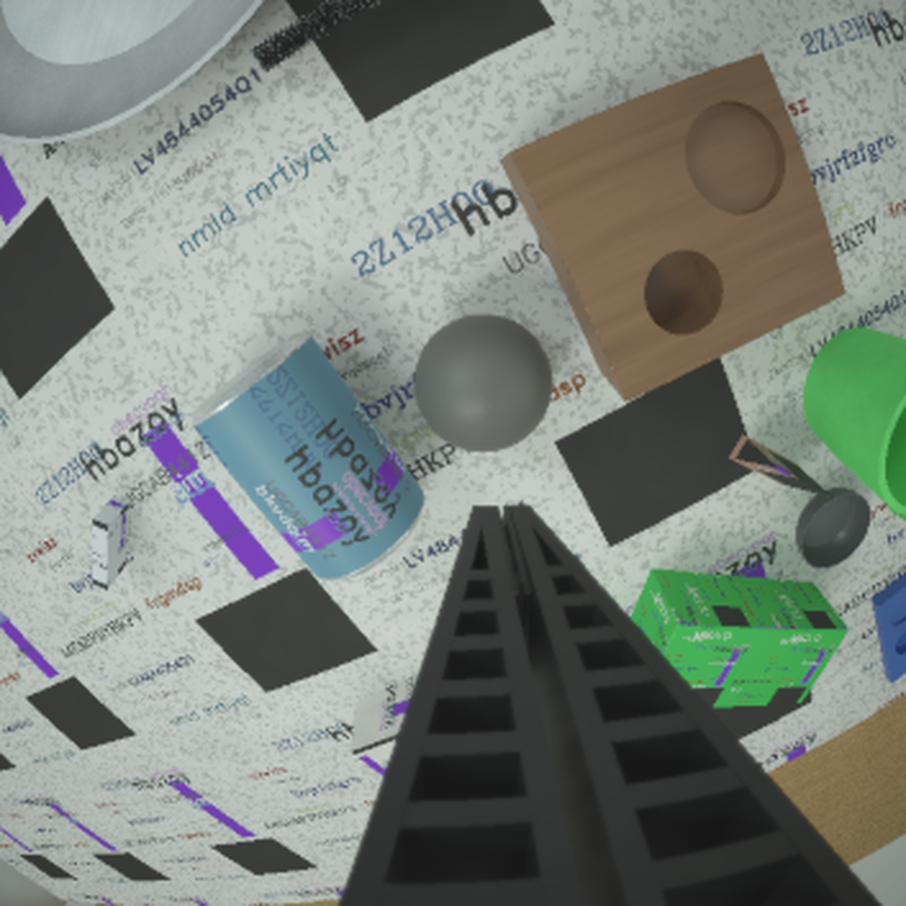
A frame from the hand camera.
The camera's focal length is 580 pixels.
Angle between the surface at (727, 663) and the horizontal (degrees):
0
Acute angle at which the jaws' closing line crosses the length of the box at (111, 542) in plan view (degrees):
69
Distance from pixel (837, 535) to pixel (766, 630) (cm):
10.3
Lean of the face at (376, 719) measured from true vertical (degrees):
0
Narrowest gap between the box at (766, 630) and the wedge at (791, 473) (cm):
7.4
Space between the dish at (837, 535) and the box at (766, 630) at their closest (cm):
2.5
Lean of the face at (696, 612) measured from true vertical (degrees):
1
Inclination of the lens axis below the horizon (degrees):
65
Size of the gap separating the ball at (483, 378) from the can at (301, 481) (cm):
2.4
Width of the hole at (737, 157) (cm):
5.2
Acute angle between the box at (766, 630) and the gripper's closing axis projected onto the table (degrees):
12
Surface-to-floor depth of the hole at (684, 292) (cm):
2.9
